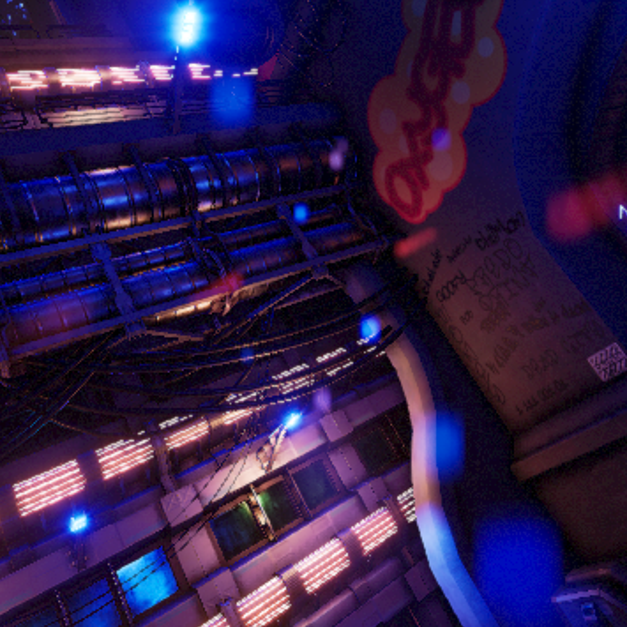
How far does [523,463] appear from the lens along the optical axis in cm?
1481

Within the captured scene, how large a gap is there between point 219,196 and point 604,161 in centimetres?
1064

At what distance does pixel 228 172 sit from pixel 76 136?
12.4ft

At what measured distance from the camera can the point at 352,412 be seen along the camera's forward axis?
18.0 metres

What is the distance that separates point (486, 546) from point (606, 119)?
11.4 metres

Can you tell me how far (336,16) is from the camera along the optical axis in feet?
53.6

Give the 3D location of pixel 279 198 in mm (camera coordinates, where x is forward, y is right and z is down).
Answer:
(15698, -923, -3285)

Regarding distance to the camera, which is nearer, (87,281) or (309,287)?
(87,281)

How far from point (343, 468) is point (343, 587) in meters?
3.10

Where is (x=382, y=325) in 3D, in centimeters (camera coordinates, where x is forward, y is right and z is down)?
(1629, 201, 29)

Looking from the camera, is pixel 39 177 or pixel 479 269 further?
pixel 479 269

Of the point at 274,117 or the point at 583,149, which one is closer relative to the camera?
the point at 583,149

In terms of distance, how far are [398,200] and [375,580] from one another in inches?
420

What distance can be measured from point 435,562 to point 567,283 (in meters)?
7.20

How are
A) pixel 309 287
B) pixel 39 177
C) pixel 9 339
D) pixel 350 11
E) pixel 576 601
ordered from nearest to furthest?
1. pixel 9 339
2. pixel 576 601
3. pixel 39 177
4. pixel 350 11
5. pixel 309 287

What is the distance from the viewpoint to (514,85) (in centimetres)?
1237

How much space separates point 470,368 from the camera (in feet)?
53.5

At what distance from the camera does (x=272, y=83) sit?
17.2 metres

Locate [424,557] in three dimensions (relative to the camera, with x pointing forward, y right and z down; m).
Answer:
(16.59, 3.18, 6.80)

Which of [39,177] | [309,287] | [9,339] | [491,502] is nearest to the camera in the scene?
[9,339]

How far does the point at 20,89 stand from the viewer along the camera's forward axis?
63.6 feet

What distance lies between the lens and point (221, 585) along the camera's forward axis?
14346 mm

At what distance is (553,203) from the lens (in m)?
13.8
